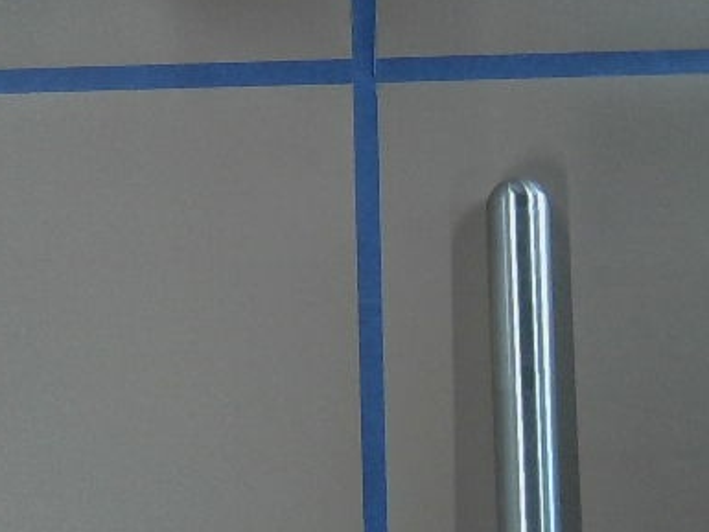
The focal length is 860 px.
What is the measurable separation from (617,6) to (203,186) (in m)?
0.182

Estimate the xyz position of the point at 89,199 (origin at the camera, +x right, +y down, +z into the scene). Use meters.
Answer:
(-0.108, -0.027, 0.347)

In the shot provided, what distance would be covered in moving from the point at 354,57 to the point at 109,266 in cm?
13.1

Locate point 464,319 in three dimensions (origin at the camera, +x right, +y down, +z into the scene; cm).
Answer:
(4.5, 2.2, 35.3)

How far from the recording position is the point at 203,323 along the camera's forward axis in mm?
348

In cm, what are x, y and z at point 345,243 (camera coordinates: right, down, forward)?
(-0.4, -0.9, 35.2)

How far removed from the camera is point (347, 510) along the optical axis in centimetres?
34.8

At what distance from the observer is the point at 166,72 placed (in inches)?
13.79

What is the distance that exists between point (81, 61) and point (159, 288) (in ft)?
0.317

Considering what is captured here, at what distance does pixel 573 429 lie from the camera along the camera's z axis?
0.354 meters

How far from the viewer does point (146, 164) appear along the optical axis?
1.144ft

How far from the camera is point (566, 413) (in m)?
0.354

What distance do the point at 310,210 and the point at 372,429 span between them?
94 mm

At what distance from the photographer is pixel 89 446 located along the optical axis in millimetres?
344

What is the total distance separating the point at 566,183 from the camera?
357mm

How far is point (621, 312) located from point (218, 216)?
169 mm

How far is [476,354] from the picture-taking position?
13.90 inches
